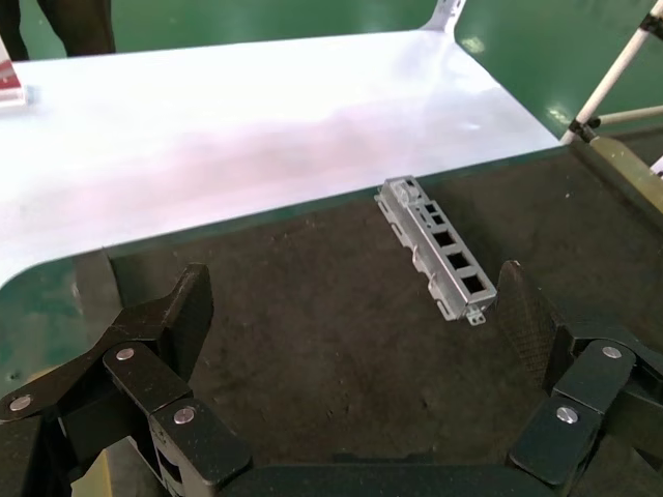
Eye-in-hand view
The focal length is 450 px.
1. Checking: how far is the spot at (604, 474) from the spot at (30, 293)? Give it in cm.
Approx. 37.2 cm
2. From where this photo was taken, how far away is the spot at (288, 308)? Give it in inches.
Approx. 12.0 in
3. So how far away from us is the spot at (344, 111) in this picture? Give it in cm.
Approx. 60.5 cm
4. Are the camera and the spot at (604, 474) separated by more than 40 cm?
No
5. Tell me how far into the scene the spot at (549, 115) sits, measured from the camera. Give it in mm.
Approx. 1820 mm
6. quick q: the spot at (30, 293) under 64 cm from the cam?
Yes
